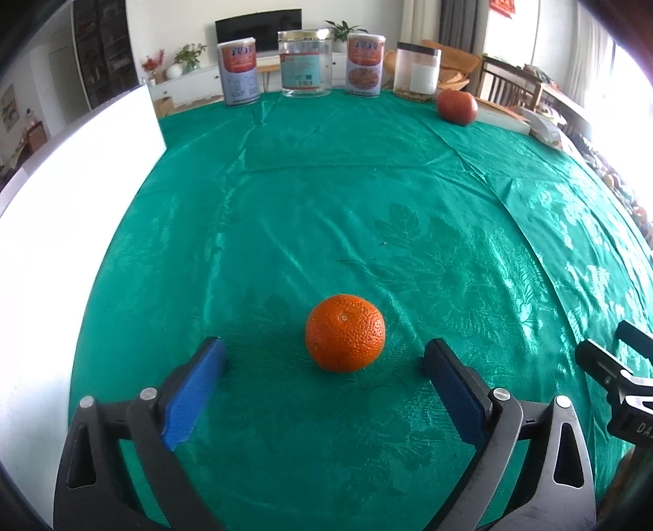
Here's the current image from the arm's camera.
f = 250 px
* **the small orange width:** 0.033 m
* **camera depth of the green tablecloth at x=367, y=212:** 0.171 m
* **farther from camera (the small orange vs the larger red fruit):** the larger red fruit
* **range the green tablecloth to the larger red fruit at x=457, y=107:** 0.284 m
